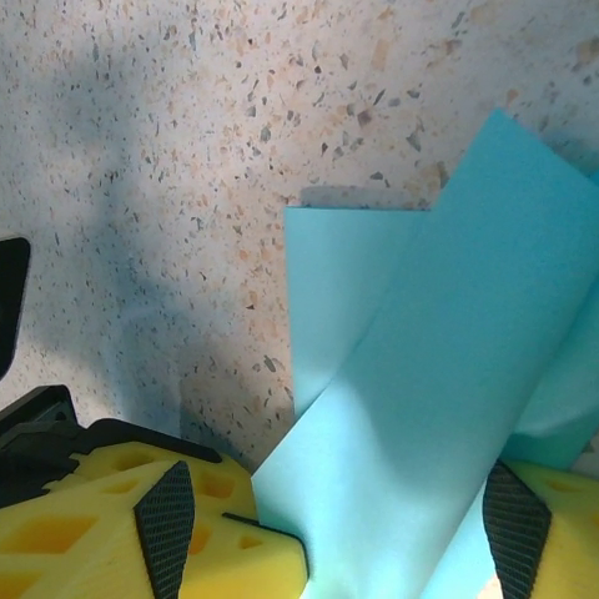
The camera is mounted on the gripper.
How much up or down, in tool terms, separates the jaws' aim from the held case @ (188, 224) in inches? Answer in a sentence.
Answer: I'd need a view that shows the held case, and this one doesn't.
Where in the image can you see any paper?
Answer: (493, 287)
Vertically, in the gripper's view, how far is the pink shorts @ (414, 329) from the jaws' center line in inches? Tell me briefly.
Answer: No pink shorts in view, so I can't say.
